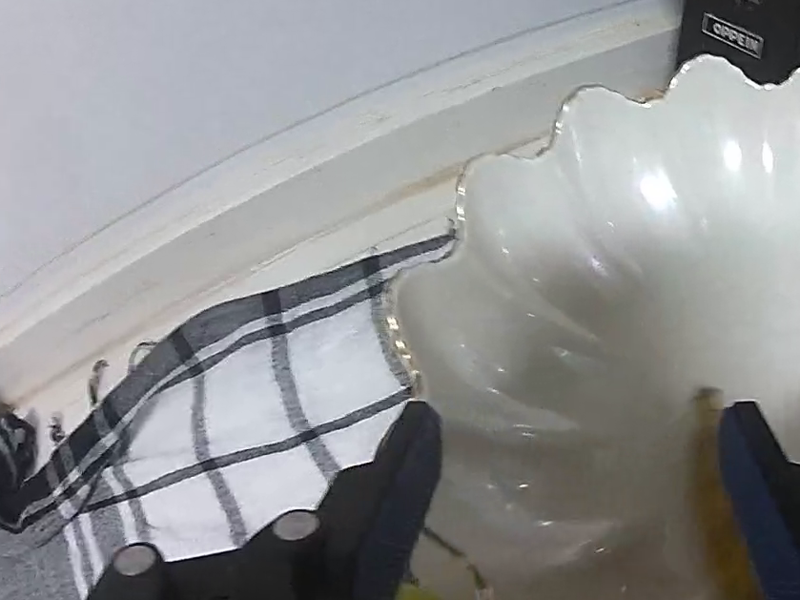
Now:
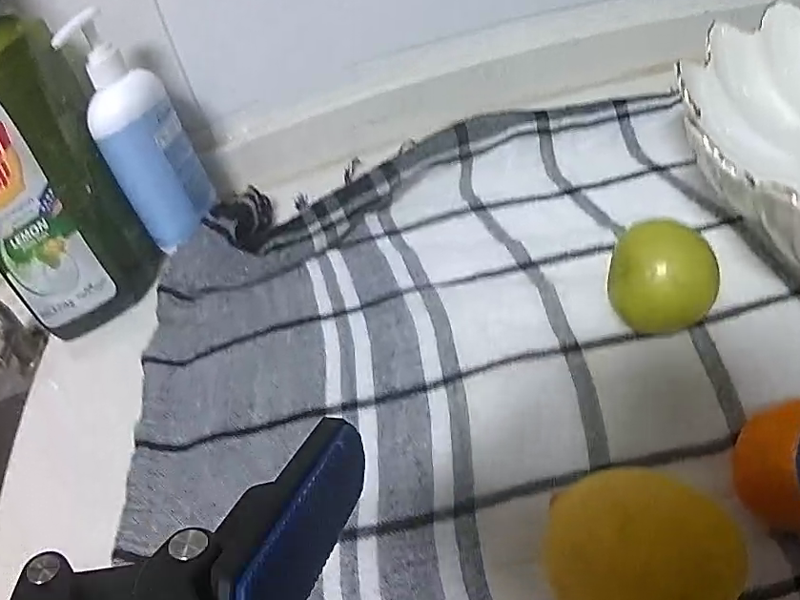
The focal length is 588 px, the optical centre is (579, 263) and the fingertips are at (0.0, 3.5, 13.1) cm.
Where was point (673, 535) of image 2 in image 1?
out of view
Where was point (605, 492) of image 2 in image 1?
out of view
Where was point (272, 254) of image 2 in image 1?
[27, 528]
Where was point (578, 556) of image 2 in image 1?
out of view
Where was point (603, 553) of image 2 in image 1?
out of view
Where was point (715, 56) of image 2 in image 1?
[473, 207]
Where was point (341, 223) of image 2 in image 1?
[80, 485]
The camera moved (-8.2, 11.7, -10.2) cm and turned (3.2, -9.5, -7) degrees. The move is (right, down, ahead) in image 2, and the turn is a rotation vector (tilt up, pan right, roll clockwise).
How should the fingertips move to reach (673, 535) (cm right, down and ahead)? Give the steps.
Match in image 1: out of view, so can't triangulate
Depth ≈ 14.3 cm
Right of the camera ≈ 2.5 cm
Down from the camera ≈ 7.2 cm
From the fingertips = (right, down, depth) − fingertips = (2.5, 7.2, 14.3) − (0.0, 3.5, 13.1) = (2.5, 3.7, 1.2) cm
Would closing now pinch that exact spot? no
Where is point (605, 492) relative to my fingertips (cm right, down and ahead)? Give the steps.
Match in image 1: out of view, so can't triangulate
Depth ≈ 15.8 cm
Right of the camera ≈ 0.7 cm
Down from the camera ≈ 6.5 cm
From the fingertips = (right, down, depth) − fingertips = (0.7, 6.5, 15.8) − (0.0, 3.5, 13.1) = (0.7, 3.0, 2.7) cm
Would closing now pinch that exact spot? no
